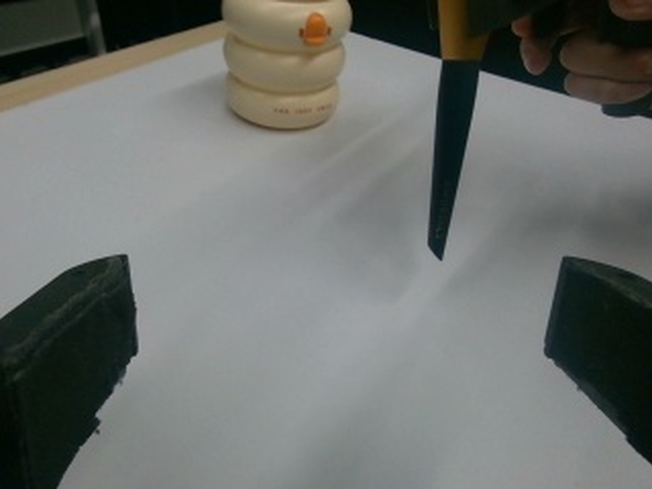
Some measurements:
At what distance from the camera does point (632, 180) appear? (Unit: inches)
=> 15.2 inches.
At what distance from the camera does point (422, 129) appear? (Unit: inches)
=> 16.0 inches.
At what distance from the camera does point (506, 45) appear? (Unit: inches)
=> 21.6 inches.
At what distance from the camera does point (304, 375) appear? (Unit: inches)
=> 8.3 inches.
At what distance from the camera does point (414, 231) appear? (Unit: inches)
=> 11.8 inches.
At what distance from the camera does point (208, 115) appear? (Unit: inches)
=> 15.0 inches.
